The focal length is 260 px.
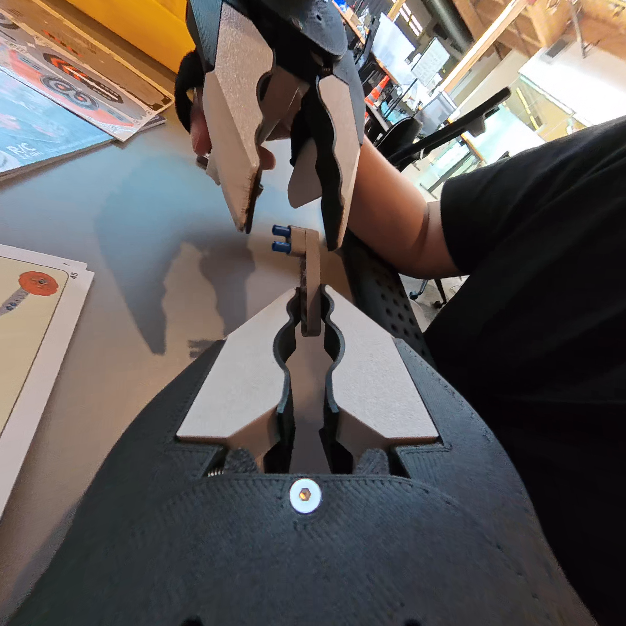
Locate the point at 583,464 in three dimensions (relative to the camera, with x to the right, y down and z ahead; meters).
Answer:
(0.193, 0.108, 0.188)

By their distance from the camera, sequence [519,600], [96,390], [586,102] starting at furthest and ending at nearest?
1. [586,102]
2. [96,390]
3. [519,600]

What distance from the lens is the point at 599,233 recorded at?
20.5cm

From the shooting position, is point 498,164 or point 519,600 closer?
point 519,600

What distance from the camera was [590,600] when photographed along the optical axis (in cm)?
17.9

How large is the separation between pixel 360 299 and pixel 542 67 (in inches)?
285.11

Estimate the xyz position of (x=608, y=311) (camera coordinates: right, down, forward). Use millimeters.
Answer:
(218, -1, 194)

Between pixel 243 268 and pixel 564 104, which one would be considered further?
pixel 564 104

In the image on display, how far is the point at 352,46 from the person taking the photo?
451.0cm

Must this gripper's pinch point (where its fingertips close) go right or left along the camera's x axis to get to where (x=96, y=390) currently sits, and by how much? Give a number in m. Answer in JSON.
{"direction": "left", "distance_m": 0.106}

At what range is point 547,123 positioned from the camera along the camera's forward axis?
470.8 centimetres

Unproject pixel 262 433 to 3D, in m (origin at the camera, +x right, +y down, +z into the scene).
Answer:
(-0.013, 0.032, 0.069)

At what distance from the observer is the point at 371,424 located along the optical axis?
66 millimetres

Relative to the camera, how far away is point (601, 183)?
0.21 meters

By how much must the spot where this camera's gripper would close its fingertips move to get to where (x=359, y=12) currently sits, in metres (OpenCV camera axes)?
(0.828, -5.372, 4.556)

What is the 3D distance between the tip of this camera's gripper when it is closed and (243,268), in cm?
9.9

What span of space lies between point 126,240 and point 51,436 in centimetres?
12.2

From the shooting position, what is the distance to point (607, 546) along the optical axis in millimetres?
171

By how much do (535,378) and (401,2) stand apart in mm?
6920

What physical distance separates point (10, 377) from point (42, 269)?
0.06 m

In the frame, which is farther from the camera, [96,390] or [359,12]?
[359,12]

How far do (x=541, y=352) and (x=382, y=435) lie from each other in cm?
23.7

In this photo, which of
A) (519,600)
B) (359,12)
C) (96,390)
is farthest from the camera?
(359,12)

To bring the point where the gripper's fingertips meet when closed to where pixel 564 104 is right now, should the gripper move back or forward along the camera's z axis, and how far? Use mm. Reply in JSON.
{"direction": "forward", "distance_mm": 4135}

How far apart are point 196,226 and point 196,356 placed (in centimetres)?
11.6

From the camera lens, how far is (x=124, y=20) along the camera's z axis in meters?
0.28

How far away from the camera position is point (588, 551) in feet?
0.59
